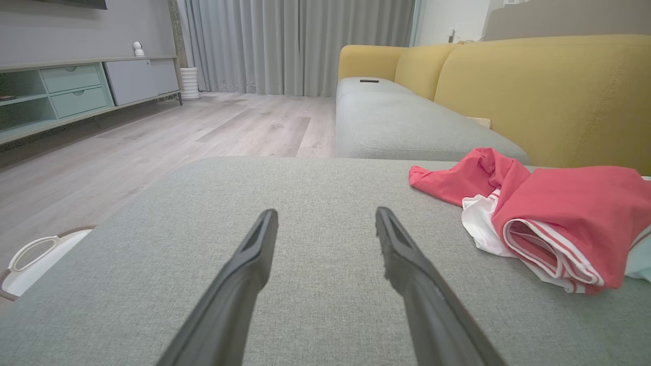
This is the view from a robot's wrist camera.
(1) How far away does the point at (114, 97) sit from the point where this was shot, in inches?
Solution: 73 inches
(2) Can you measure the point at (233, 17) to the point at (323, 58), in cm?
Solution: 132 centimeters
